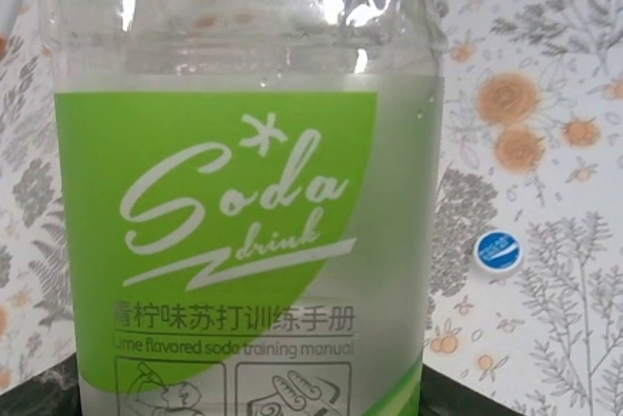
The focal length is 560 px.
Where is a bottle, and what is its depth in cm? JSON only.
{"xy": [242, 275], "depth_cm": 7.1}
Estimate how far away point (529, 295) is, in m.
0.350
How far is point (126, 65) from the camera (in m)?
0.068
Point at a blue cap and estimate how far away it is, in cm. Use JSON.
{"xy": [497, 250], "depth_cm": 35.2}
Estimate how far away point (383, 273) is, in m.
0.072
